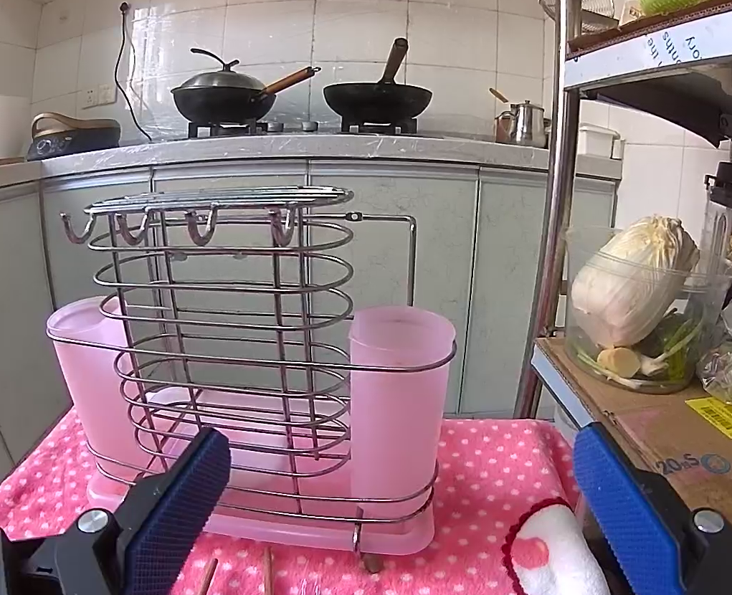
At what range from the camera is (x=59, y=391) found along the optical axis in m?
1.074

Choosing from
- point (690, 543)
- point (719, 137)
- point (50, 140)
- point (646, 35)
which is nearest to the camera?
point (690, 543)

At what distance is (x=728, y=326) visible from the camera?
37.1 cm

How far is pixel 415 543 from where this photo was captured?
0.837ft

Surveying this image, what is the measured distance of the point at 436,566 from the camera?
0.263 metres

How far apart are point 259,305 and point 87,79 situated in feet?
4.185

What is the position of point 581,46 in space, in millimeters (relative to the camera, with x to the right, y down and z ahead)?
(255, -308, 426)

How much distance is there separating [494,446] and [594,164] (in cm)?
87.8

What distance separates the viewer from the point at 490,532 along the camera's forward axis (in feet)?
0.944

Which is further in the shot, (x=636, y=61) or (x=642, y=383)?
(x=642, y=383)

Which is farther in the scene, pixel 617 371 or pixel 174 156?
pixel 174 156

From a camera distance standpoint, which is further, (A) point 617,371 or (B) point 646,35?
(A) point 617,371

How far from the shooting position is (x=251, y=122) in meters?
1.213

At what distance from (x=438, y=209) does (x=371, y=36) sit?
81.7 cm

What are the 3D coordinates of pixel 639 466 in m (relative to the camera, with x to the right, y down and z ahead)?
(0.241, 0.151, 0.317)

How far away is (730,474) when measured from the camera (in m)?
0.263

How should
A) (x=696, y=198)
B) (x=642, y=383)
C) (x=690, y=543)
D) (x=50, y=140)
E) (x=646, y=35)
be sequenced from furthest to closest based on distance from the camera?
(x=50, y=140), (x=696, y=198), (x=642, y=383), (x=646, y=35), (x=690, y=543)

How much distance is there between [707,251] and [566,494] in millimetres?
411

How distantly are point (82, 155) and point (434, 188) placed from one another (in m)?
0.904

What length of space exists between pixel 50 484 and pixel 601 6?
2.965 ft

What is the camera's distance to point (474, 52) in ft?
4.522

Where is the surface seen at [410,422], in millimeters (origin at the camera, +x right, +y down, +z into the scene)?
(24, 69, 235)

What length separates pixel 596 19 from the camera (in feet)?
1.516
